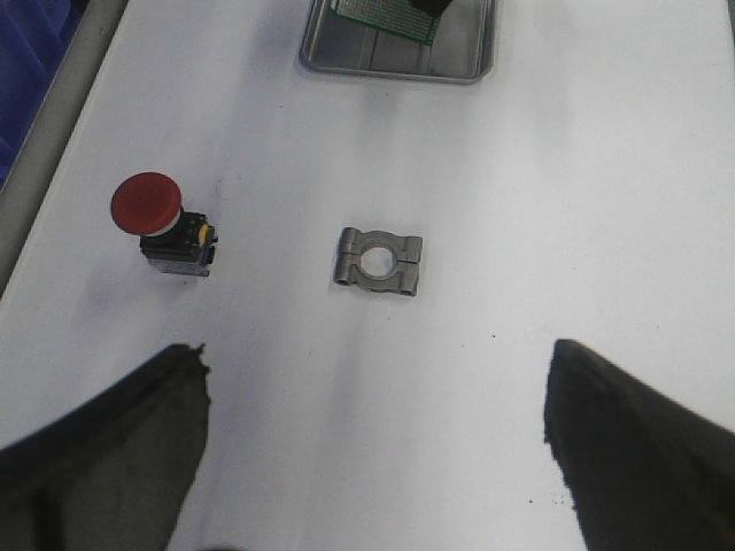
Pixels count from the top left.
Which of the point at column 708, row 54 and the point at column 287, row 341 is at the front, depth-wise?
=> The point at column 287, row 341
Find which of the point at column 487, row 72 and the point at column 694, row 366 lies farther from the camera.
=> The point at column 487, row 72
Okay, how far behind the point at column 585, row 483 does the point at column 323, row 359 sit?
=> About 0.254 meters
Camera distance of the point at column 573, row 272?
=> About 0.360 meters
